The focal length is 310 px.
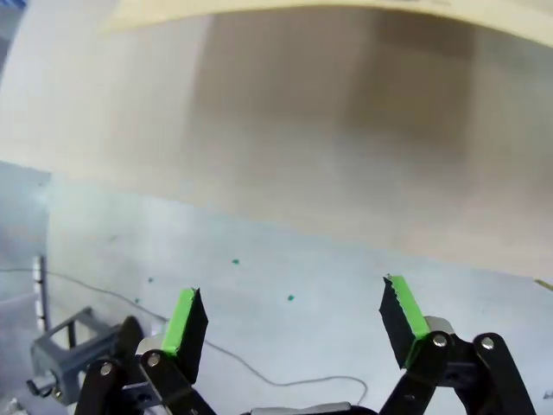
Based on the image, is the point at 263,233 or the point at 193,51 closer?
the point at 193,51

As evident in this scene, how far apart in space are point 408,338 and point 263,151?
5.28 inches

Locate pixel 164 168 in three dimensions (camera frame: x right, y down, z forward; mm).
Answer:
(-78, -31, 209)

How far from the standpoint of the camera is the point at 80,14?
228 millimetres

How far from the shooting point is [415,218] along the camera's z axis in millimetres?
171

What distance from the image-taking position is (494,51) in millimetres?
148

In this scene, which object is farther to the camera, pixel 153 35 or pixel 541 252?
pixel 153 35

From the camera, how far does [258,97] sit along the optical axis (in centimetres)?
18.9

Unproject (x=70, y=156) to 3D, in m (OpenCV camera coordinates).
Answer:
(-0.183, -0.049, 0.235)

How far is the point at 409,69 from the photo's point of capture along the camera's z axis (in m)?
0.165

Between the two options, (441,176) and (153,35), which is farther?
(153,35)

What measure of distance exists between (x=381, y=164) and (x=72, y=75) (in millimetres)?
278

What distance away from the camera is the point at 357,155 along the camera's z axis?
0.580 feet

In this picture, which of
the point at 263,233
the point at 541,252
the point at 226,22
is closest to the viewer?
the point at 541,252

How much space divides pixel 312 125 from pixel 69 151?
0.698 feet

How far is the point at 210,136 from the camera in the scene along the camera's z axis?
0.199m

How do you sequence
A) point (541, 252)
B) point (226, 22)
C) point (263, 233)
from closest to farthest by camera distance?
point (541, 252)
point (226, 22)
point (263, 233)

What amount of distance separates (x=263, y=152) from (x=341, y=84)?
64mm

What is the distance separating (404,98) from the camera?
0.167 m

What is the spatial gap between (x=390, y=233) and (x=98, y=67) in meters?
0.265

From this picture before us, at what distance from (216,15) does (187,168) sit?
0.371 ft

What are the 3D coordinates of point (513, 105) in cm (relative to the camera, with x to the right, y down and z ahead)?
(14.9, -6.7, 14.9)

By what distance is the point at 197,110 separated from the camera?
20.0 cm
